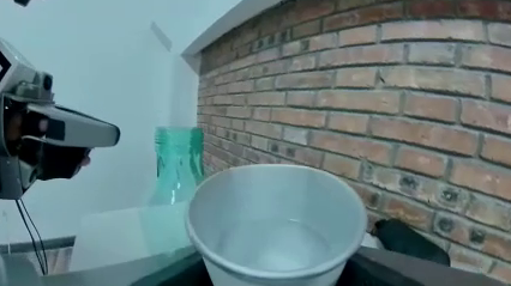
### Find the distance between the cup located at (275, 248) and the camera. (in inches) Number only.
4.0

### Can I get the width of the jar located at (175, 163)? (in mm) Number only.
59

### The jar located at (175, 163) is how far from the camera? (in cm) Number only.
20.4

